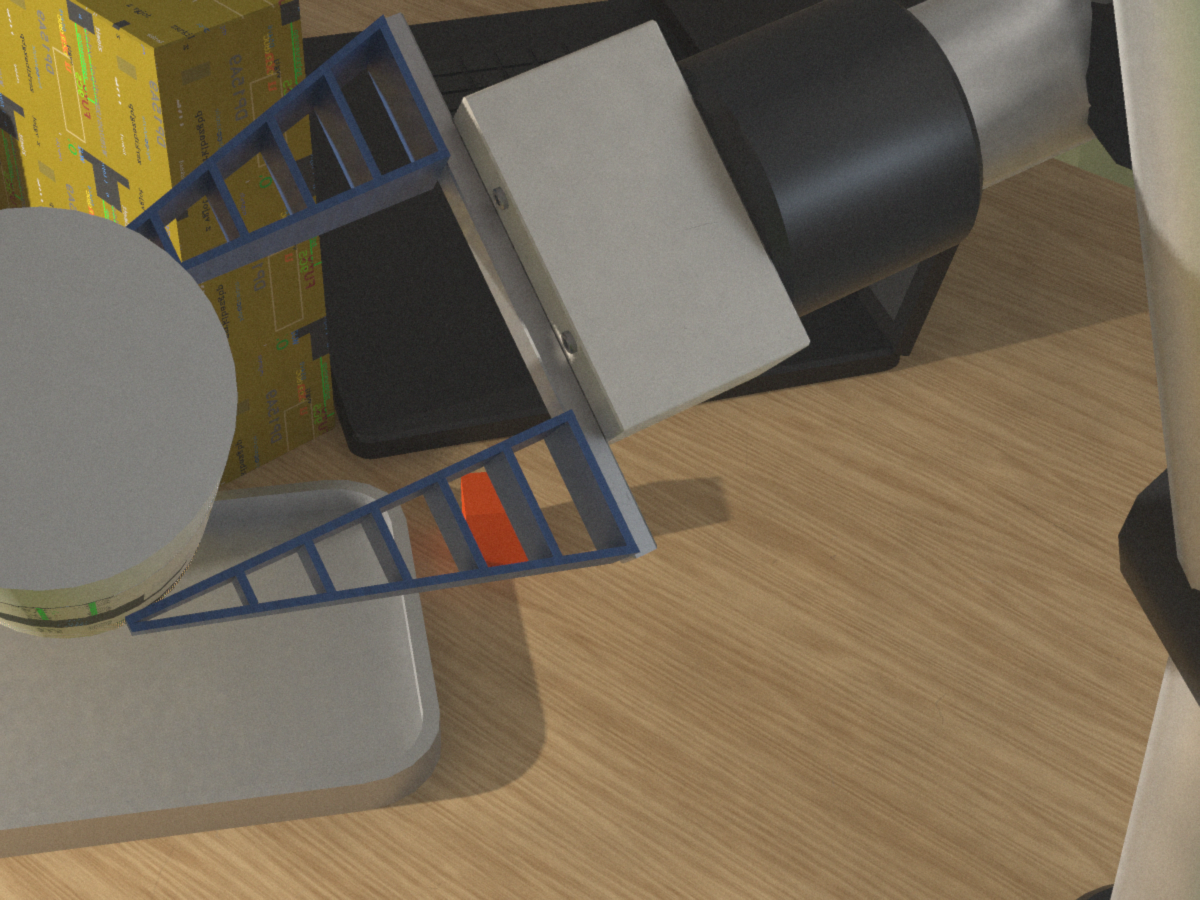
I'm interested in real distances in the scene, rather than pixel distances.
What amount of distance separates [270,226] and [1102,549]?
1.544 ft

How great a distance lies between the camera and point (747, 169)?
0.448m

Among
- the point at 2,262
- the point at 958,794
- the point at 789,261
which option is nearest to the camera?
the point at 2,262

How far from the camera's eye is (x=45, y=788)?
71.5cm

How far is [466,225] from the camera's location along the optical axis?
1.523 ft

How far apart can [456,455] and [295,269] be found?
0.341 ft

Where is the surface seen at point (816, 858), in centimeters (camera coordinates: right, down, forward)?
(7.1, 13.5, 69.8)

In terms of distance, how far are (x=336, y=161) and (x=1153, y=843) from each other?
0.591 metres

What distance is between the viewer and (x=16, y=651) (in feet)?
2.519

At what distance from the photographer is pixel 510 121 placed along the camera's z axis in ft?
1.469

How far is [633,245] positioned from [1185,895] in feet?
0.825

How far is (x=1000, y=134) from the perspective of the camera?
1.562 feet

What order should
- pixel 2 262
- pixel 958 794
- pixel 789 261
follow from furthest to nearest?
pixel 958 794
pixel 789 261
pixel 2 262

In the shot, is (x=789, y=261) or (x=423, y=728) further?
(x=423, y=728)

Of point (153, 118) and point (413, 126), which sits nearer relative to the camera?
point (413, 126)

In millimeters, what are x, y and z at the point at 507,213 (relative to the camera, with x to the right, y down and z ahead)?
(-20, -51, 453)

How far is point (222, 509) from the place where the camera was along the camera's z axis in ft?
2.704

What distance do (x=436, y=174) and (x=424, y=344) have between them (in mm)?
446

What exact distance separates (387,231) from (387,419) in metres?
0.145

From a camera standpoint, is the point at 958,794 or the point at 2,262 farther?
the point at 958,794

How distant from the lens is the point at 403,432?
0.859 m

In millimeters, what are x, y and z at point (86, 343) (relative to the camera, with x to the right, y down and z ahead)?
(-80, -17, 329)

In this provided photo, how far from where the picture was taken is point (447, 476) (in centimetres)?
44.3
